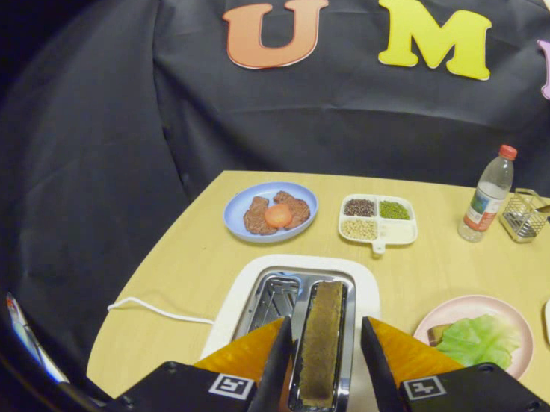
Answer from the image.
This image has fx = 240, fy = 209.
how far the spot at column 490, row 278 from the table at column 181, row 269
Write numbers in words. fifty-six centimetres
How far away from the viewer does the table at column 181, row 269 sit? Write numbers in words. forty centimetres
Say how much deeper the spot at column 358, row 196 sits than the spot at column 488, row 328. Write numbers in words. thirty-four centimetres
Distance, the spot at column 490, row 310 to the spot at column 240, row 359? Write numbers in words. thirty-seven centimetres
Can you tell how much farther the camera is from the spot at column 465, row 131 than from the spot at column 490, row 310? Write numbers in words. thirty-three centimetres
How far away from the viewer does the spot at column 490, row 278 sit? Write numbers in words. twenty-eight centimetres
